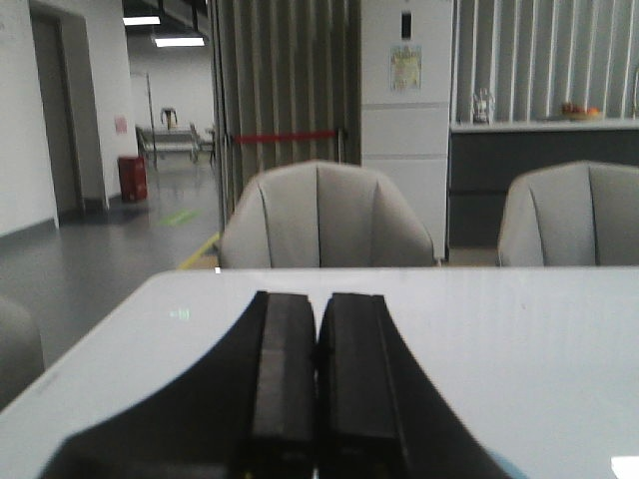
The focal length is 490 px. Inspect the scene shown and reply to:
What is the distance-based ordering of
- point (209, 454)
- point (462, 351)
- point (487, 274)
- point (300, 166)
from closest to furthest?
point (209, 454) → point (462, 351) → point (487, 274) → point (300, 166)

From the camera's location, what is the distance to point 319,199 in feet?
4.032

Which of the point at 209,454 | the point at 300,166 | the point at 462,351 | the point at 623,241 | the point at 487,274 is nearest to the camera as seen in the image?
the point at 209,454

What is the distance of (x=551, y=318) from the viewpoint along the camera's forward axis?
0.688 meters

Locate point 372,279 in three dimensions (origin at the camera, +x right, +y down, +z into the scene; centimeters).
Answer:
(9.2, 11.0, 85.8)

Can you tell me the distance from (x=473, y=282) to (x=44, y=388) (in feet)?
2.097

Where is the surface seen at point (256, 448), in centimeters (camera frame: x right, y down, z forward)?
(-0.9, 3.3, 7.0)

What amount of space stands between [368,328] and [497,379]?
49.6 cm

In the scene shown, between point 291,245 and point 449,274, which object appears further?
point 291,245

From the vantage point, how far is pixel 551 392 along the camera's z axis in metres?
0.508

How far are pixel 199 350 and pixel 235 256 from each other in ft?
1.578

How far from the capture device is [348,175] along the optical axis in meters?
1.225

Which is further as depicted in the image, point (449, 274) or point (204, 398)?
point (449, 274)

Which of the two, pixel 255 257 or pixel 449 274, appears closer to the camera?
pixel 449 274

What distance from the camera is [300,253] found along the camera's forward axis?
120.0cm

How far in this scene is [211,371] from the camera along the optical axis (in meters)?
0.084

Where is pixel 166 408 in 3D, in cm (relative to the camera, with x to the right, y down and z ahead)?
(-2.3, 2.8, 7.3)

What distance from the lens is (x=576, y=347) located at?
0.601 m

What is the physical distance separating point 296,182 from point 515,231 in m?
0.519

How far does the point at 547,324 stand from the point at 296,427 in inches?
26.72

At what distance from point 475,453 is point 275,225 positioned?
1.121 meters

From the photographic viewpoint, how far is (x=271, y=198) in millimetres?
1190

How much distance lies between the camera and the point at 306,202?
121.9 cm
